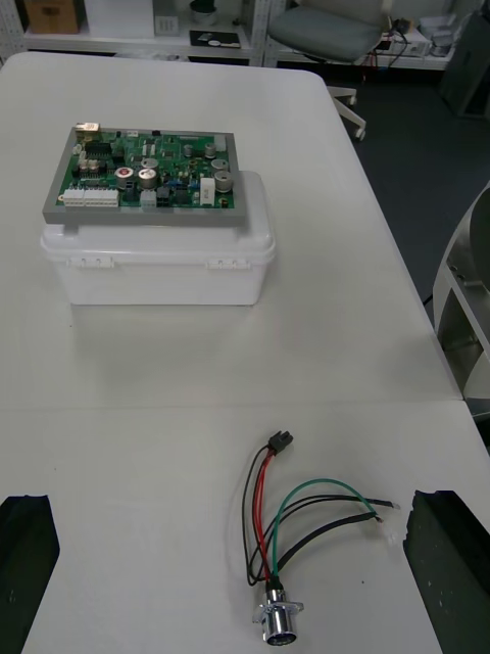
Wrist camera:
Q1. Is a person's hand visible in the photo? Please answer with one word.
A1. No

Q2. Depth to point (282, 437), please. Tell me briefly.
A2. The scene depth at point (282, 437) is 0.40 metres.

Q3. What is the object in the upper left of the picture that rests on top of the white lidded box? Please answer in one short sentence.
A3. It is a green circuit board in a grey frame.

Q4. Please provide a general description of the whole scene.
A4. A white table holds a white lidded box with a green circuit board in a grey frame resting on top of it. Nearer the camera, a bundle of red, black and green wires with a silver metal connector lies between two dark gripper fingers. A grey chair and shelves are visible in the background.

